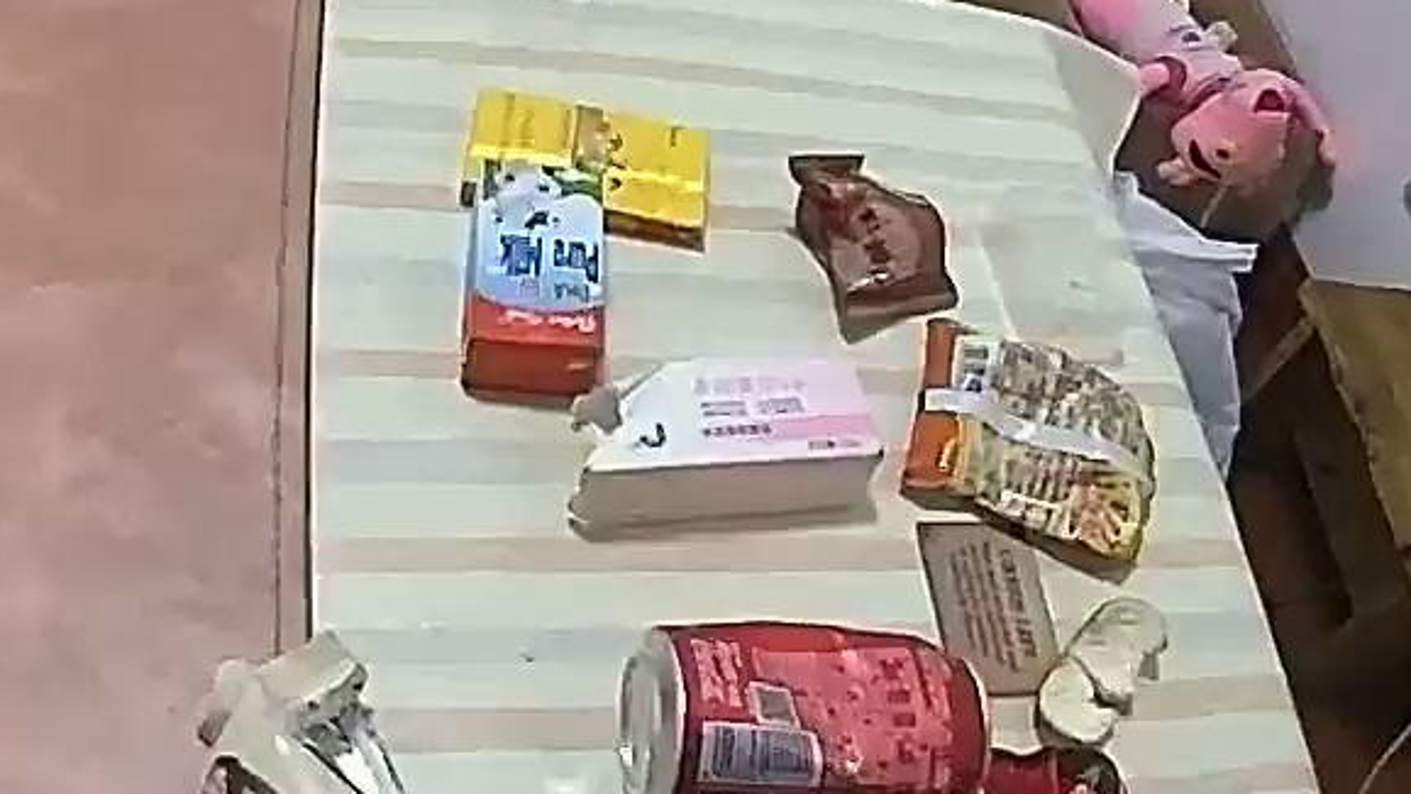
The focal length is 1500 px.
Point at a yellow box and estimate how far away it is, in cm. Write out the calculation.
Position in the image: (653, 167)
Endpoints: (469, 138), (708, 190)
Apparent span = √((708 - 469)² + (190 - 138)²) = 245 px
Physical span ≈ 10.3 cm
Distance = focal length × physical span / apparent span = 1500 × 10.3 / 245 = 63.1 cm
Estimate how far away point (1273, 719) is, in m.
0.596
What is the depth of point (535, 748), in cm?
49.2
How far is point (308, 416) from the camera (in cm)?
52.6
